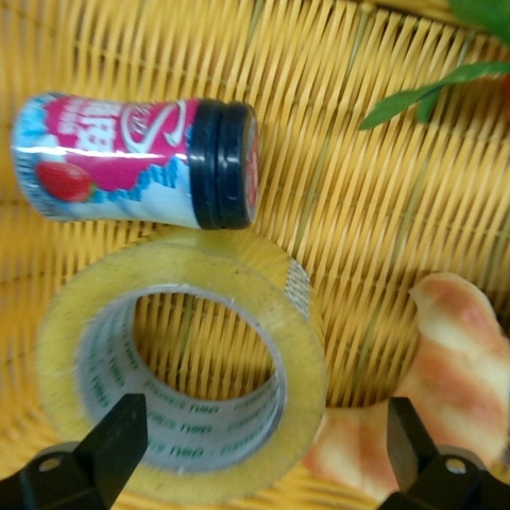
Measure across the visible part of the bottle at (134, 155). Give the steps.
Physical size ≈ 4.1 cm
Edge pixels: (132, 219), (137, 103)
Size in pixels = √((137 − 132)² + (219 − 103)²) = 116 px
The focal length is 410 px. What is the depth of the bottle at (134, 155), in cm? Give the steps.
Depth = focal length × physical size / size in pixels = 410 × 4.1 / 116 = 14.5 cm
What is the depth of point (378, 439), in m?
0.18
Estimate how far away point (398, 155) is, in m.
0.18
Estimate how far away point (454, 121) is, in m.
0.17
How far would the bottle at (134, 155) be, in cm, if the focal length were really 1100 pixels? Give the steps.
Depth = focal length × physical size / size in pixels = 1100 × 4.1 / 116 = 38.9 cm
